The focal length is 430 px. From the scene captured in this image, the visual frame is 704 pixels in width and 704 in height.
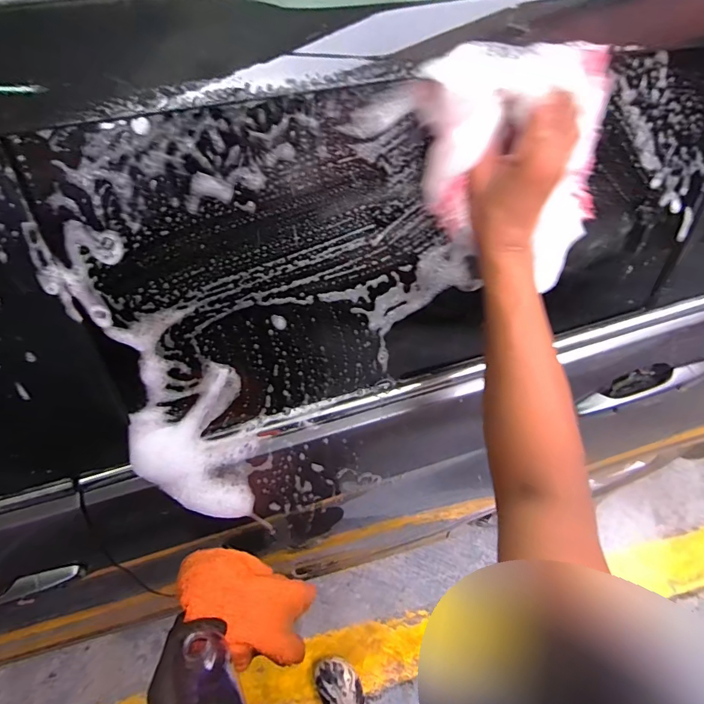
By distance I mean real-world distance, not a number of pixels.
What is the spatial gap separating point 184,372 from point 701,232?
0.67 metres

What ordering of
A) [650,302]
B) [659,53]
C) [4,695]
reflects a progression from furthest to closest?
[4,695], [650,302], [659,53]

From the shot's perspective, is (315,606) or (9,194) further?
(315,606)

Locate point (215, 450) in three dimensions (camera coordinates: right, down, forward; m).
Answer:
(-0.175, 0.127, 0.550)

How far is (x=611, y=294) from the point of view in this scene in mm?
595

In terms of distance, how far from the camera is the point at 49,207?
35.1 cm

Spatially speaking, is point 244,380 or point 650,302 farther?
point 650,302

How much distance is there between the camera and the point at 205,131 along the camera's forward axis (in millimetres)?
348

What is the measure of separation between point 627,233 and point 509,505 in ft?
1.24

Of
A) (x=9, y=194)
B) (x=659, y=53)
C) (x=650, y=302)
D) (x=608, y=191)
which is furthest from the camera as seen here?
(x=650, y=302)

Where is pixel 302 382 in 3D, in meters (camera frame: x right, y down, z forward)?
(-0.062, 0.038, 0.536)

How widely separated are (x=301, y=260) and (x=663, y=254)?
0.49 meters

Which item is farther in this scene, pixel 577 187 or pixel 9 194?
pixel 577 187

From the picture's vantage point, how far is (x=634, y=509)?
1.74 m

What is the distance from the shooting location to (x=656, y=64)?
16.41 inches

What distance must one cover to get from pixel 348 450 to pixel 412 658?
46.61 inches

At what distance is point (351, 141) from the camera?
1.254ft

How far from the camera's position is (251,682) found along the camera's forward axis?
138.1cm

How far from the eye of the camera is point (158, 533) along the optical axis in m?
0.81

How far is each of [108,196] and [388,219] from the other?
25.2 centimetres

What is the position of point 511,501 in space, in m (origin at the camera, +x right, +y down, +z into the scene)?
(0.147, 0.139, 0.396)

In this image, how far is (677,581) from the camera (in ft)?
5.19

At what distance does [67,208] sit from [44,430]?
105.1cm
